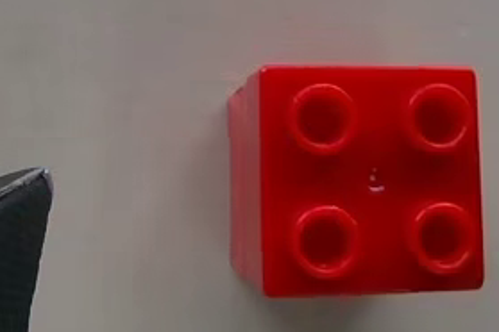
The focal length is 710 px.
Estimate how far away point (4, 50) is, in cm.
12.7
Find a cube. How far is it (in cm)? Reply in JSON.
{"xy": [358, 177], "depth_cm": 10.4}
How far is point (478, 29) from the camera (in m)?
0.142
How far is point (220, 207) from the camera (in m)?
0.129
